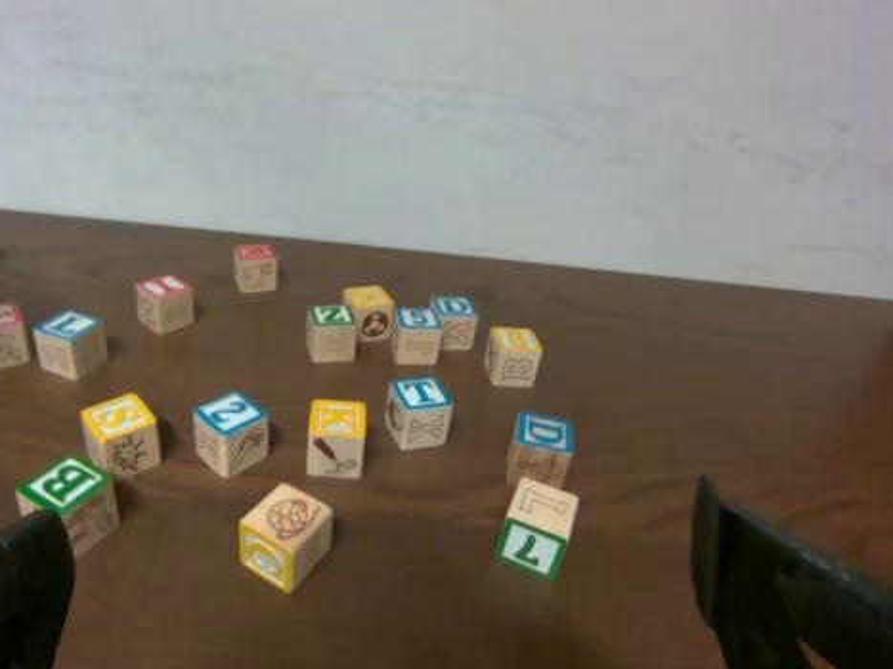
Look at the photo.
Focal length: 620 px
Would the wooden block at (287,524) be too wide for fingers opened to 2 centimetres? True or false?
true
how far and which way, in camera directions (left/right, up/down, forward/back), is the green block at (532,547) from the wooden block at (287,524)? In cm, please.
right: 11.2 centimetres, then down: 1.7 centimetres, then forward: 2.2 centimetres
